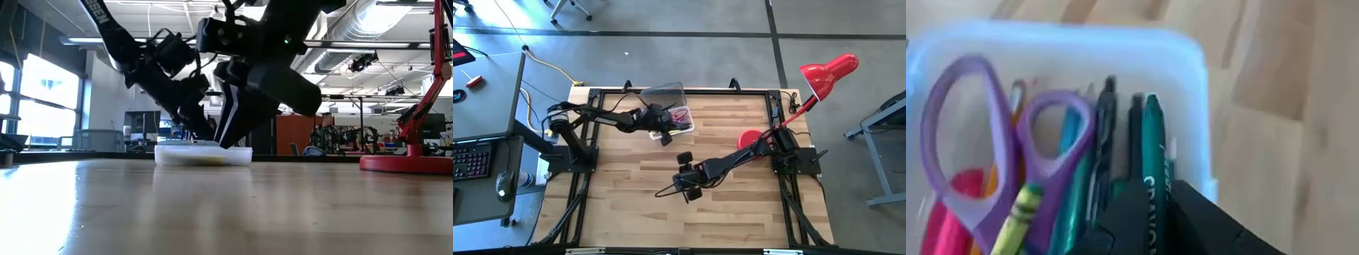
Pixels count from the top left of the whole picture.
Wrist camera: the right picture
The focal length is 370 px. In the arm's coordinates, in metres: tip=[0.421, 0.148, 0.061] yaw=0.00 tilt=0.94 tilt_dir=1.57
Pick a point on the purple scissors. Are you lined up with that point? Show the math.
Purple scissors: at (1009, 145)
Where the gripper would land if lowered vertically: (1164, 201)
Error right in the picture ≈ -0.063 m
Error up in the picture ≈ 0.041 m
Picture right, in the arm's axes = (cos(yaw), sin(yaw)) = (cos(0.00), sin(0.00)) = (1.000, 0.000)
Picture up, in the arm's axes = (-sin(yaw), cos(yaw)) = (0.000, 1.000)
Move = error right × picture right + error up × picture up = -0.063 × (1.000, 0.000) + 0.041 × (0.000, 1.000) = (-0.063, 0.041) m
New position = tip + move = (0.421, 0.148) + (-0.063, 0.041) = (0.358, 0.189) m
Length of the move = √((-0.063)² + 0.041²) = 0.075 m
Lined up (within 0.02 m)? 0.075 ≥ 0.02, so no
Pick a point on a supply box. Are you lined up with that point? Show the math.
Supply box: at (1187, 53)
Where the gripper would land if lowered vertically: (1164, 201)
Error right in the picture ≈ 0.023 m
Error up in the picture ≈ 0.115 m
Picture right, in the arm's axes = (cos(yaw), sin(yaw)) = (cos(0.00), sin(0.00)) = (1.000, 0.000)
Picture up, in the arm's axes = (-sin(yaw), cos(yaw)) = (0.000, 1.000)
Move = error right × picture right + error up × picture up = 0.023 × (1.000, 0.000) + 0.115 × (0.000, 1.000) = (0.023, 0.115) m
New position = tip + move = (0.421, 0.148) + (0.023, 0.115) = (0.444, 0.263) m
Length of the move = √(0.023² + 0.115²) = 0.117 m
Lined up (within 0.02 m)? 0.117 ≥ 0.02, so no
